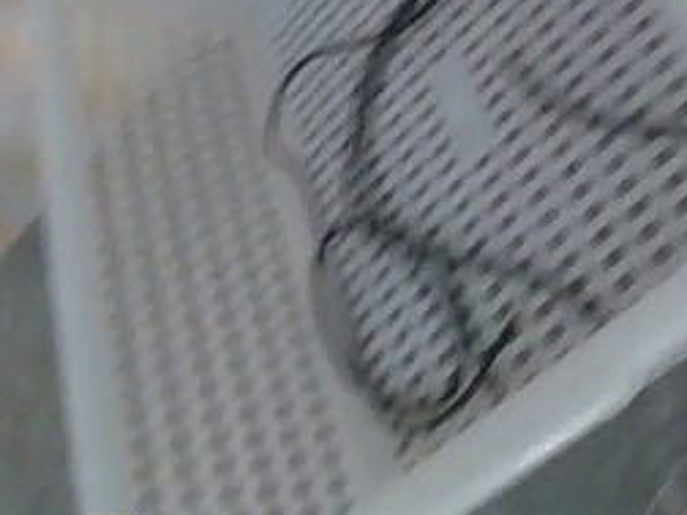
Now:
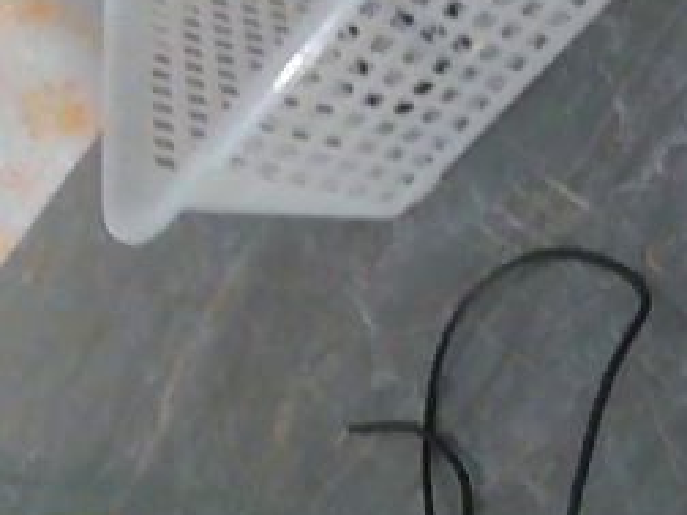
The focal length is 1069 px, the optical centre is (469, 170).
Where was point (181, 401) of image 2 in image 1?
out of view
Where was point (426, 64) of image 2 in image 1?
hidden
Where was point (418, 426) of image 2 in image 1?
out of view
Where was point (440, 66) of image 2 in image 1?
hidden
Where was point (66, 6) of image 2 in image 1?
out of view
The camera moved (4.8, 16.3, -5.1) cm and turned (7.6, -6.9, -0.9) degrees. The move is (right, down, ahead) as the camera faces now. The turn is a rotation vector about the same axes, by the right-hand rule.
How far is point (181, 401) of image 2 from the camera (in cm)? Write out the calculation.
In image 1: out of view, so can't triangulate
Depth ≈ 50.9 cm
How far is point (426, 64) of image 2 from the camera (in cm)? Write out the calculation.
In image 1: hidden, so can't triangulate
Depth ≈ 33.6 cm
